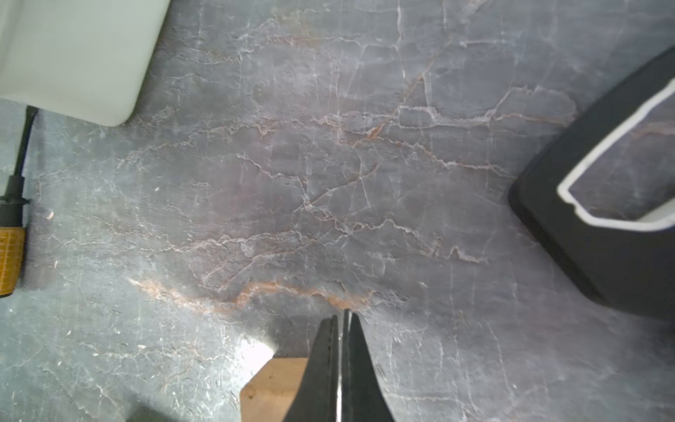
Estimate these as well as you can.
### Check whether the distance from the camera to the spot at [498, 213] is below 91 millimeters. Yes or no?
No.

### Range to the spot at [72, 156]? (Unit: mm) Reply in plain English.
Estimated at 202 millimeters.

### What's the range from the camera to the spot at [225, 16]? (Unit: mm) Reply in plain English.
167 millimeters.

